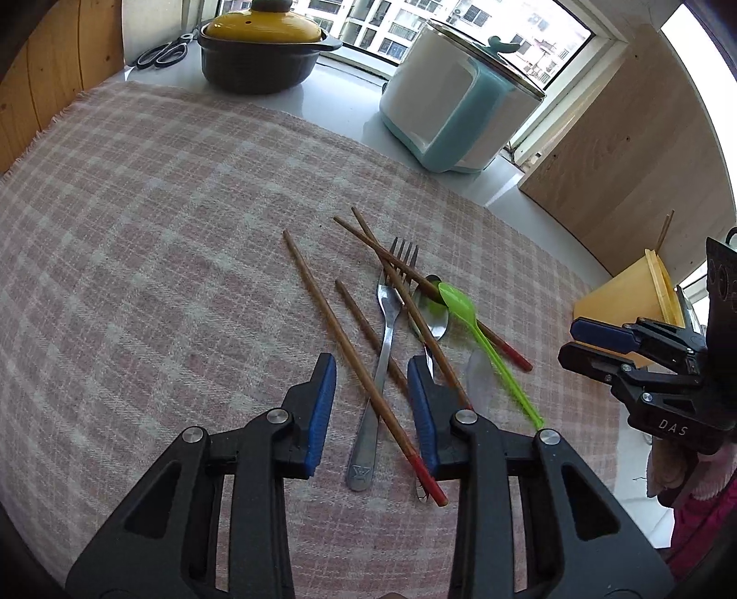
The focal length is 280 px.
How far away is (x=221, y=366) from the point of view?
146 millimetres

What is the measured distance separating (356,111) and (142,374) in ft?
1.159

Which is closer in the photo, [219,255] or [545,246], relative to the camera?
[219,255]

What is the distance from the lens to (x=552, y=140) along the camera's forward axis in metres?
0.332

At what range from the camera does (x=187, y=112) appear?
0.209 meters

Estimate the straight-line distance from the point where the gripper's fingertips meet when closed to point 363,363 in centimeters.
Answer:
5.1

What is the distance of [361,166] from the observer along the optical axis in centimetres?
25.7

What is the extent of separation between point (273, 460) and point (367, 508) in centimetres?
12.4

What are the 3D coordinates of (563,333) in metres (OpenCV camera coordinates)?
(0.230, 0.051, 0.279)

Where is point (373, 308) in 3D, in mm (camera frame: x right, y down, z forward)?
(3, 12, 200)

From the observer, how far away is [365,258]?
8.44 inches

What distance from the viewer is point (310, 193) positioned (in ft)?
0.724

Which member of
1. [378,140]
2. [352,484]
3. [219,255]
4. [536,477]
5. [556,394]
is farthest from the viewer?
[378,140]

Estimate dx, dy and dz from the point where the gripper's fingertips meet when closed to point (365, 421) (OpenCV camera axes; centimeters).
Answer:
(-0.3, 4.6, 3.3)

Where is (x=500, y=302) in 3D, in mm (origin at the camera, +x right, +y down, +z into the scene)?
(125, 11, 252)

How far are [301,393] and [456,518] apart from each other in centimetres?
17.2

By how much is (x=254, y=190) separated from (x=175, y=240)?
7.4 centimetres

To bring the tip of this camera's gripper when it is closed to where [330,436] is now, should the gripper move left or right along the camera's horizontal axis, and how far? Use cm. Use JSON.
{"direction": "left", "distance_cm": 2.4}

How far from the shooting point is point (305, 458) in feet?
0.215

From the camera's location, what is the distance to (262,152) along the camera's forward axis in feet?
0.724

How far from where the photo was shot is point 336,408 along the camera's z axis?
0.162 metres

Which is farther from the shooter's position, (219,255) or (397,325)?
(397,325)

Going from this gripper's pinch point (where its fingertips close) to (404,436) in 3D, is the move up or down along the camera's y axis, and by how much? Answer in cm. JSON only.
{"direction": "down", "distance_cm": 5.5}

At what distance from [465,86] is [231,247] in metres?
0.244

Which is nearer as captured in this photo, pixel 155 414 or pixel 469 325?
pixel 155 414

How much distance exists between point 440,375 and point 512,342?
0.308 ft

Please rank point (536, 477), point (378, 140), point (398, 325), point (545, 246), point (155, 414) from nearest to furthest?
point (536, 477) → point (155, 414) → point (398, 325) → point (378, 140) → point (545, 246)
